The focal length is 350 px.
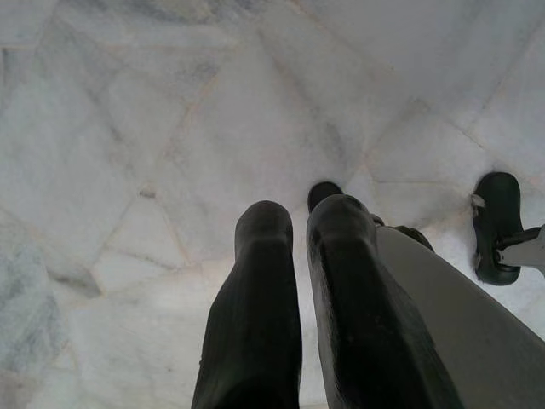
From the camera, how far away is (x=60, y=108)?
632 millimetres

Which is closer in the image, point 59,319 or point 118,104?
point 118,104

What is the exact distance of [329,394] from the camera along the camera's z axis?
71mm

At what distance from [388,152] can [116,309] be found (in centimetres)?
58.4

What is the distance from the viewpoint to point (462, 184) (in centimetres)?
56.9

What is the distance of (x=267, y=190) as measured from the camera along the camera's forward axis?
599 mm

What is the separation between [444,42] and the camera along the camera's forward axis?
54.6 centimetres

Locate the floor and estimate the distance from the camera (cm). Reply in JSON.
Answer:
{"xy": [129, 128], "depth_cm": 61.9}

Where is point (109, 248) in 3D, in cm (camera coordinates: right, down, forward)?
(-31.3, 8.5, 65.5)

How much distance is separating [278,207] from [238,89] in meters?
0.532

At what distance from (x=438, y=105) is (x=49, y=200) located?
0.717 m

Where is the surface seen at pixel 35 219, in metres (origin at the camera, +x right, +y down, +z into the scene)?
(-0.463, 0.030, 0.667)

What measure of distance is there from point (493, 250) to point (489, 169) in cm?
13.3

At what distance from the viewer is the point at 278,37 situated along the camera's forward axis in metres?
0.572

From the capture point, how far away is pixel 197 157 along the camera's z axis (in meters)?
0.608

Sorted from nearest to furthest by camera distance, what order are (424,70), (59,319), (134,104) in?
1. (424,70)
2. (134,104)
3. (59,319)

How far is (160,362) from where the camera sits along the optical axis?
0.676 meters

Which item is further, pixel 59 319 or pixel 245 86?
pixel 59 319
